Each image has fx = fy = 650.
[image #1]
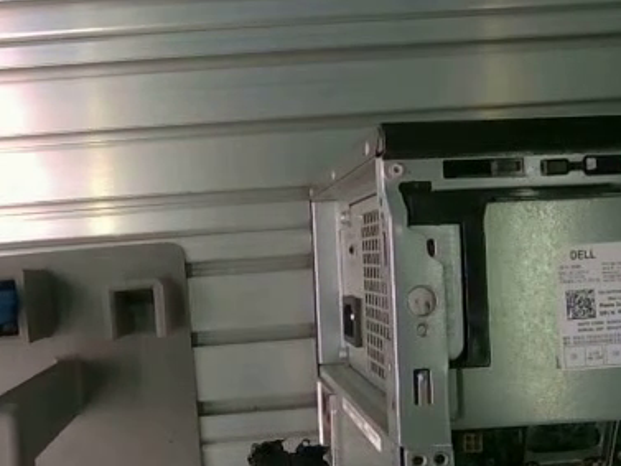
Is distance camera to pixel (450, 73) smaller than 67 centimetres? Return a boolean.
True
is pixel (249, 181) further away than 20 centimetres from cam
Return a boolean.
True
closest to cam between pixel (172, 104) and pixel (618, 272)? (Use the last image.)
Pixel (618, 272), I think.
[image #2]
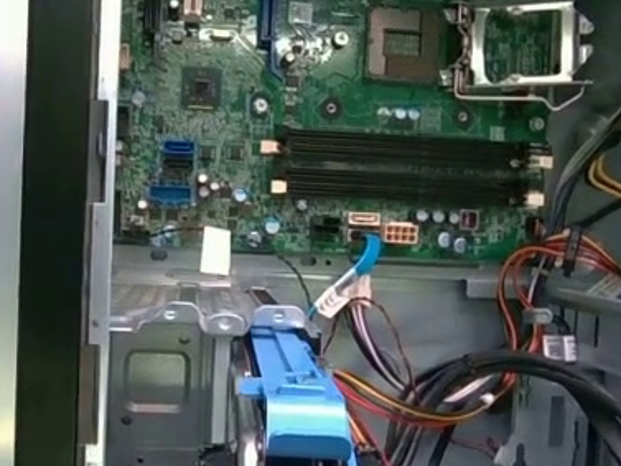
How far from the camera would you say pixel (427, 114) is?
The depth is 37 centimetres.
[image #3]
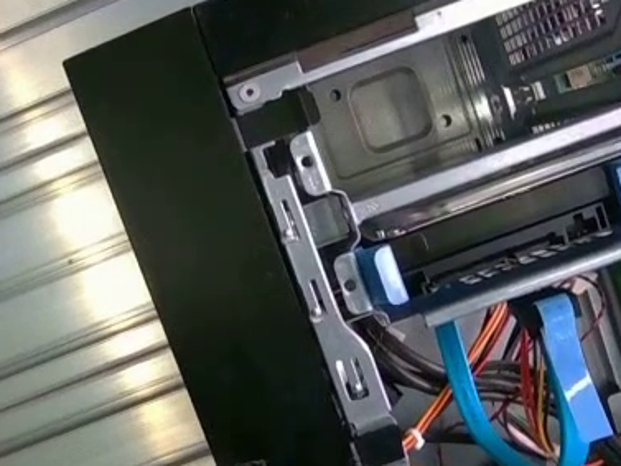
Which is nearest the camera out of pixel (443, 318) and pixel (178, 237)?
Pretty sure it's pixel (178, 237).
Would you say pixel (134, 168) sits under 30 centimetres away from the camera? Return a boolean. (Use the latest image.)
True
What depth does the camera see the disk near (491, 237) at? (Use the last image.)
The camera is 19 centimetres from the disk near (491, 237).
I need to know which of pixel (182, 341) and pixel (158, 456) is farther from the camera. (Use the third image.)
That's pixel (158, 456).
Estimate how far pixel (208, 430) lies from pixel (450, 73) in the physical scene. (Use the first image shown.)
Somewhere around 25 centimetres.
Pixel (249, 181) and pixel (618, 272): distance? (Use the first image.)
Somewhere around 20 centimetres.
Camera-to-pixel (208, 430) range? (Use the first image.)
Pixel (208, 430) sits about 36 centimetres away.
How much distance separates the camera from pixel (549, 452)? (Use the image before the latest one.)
Its depth is about 34 centimetres.
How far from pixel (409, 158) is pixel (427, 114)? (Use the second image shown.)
Around 3 centimetres.
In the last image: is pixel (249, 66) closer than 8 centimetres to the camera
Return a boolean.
False
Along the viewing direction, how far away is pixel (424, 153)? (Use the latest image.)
Somewhere near 34 centimetres.
